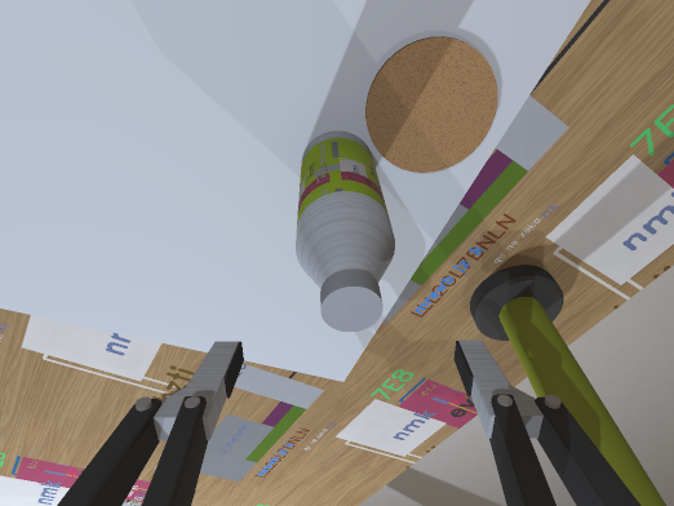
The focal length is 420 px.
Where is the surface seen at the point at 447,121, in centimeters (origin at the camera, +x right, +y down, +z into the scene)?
(8.4, -9.9, 31.3)

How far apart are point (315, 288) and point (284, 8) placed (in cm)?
23.6

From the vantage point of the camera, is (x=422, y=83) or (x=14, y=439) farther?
(x=14, y=439)

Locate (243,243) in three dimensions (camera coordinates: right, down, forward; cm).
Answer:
(-8.3, -0.9, 37.4)

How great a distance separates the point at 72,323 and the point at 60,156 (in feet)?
0.594

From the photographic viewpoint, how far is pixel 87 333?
1.416ft

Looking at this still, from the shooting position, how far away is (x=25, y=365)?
0.455 metres

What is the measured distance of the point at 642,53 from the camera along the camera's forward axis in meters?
0.293

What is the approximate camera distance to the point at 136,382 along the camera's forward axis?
18.88 inches

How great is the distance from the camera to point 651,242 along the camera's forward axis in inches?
15.43

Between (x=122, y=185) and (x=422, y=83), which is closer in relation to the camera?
(x=422, y=83)

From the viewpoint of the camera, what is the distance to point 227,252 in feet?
1.245

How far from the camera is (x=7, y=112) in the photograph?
30.3 centimetres

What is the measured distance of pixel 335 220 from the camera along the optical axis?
22.0 cm

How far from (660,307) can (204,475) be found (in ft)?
5.482

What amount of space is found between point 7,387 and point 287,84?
0.461m
